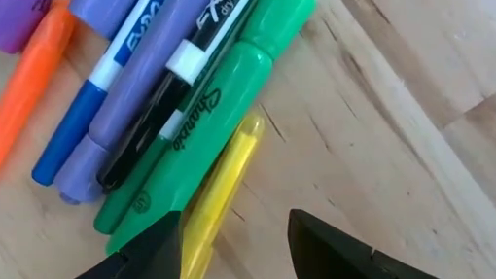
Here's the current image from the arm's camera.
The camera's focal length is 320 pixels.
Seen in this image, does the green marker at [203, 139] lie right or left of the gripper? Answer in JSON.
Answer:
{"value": "left"}
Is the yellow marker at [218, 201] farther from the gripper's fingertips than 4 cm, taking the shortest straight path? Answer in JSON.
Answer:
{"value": false}
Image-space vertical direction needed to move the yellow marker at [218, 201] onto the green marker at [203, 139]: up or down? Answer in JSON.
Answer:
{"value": "up"}
